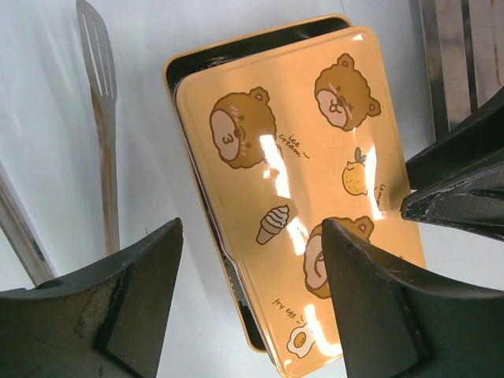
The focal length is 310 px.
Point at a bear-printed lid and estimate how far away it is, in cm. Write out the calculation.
Position in the image: (289, 125)
Edges: (219, 232), (406, 177)
Apparent span = sqrt((406 - 219)^2 + (232 - 177)^2) = 195 px
Actual span: about 11.9 cm
Depth = focal length * actual span / apparent span = 310 * 11.9 / 195 = 18.9 cm
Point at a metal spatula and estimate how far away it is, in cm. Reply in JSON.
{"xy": [95, 41], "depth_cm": 20.5}
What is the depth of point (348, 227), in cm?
18.6
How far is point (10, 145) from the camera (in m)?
0.207
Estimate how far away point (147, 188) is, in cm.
22.2
